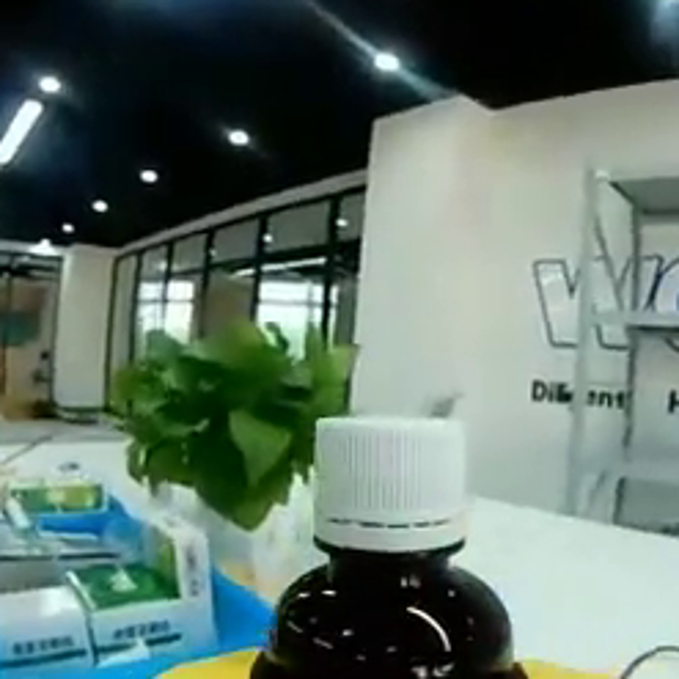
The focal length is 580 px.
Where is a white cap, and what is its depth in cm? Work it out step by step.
Pixel: (391, 474)
Edge pixels: (317, 485), (465, 485)
Size in pixels = 465 - 317 = 148 px
Physical size ≈ 2.5 cm
Distance from the camera = focal length · physical size / size in pixels = 580 · 2.5 / 148 = 9.8 cm
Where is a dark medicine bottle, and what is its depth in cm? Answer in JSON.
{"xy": [391, 641], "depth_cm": 8.8}
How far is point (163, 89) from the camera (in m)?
3.382
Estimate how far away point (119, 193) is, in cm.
511.7
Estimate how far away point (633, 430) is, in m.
2.503
